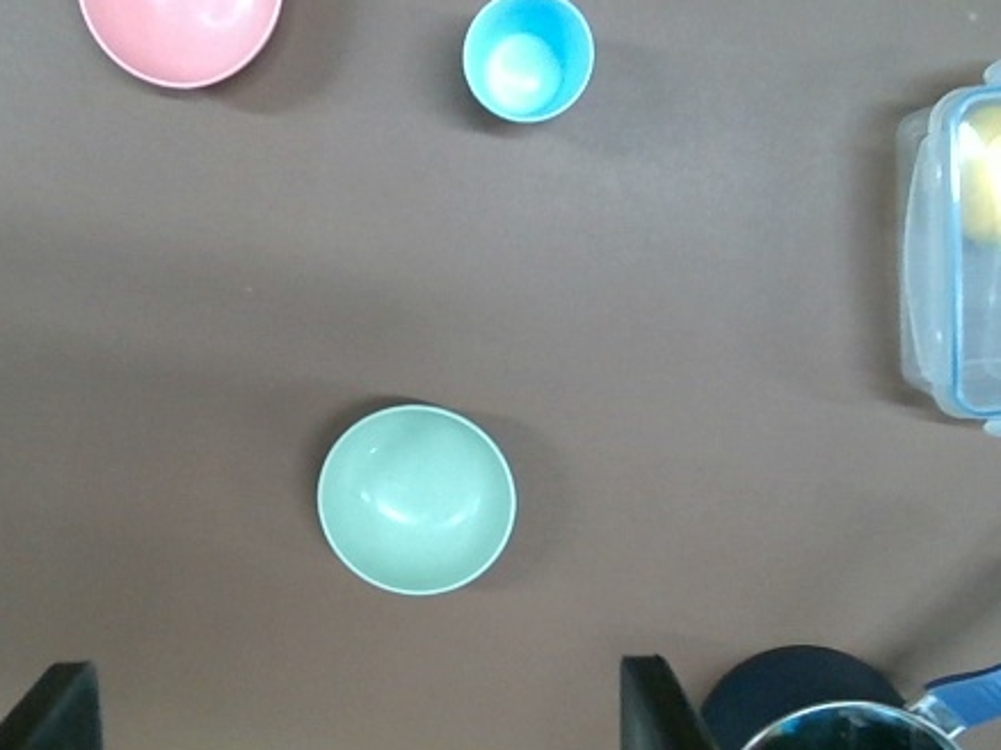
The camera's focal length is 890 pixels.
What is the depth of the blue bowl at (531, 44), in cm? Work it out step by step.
Physical size ≈ 8.1 cm
Opposite edges: (465, 56), (593, 56)
Apparent size = 593 − 465 = 128 px
Distance = focal length × physical size / apparent size = 890 × 8.1 / 128 = 56.3 cm
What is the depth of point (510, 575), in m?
0.660
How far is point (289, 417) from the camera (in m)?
0.653
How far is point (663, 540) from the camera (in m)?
0.646
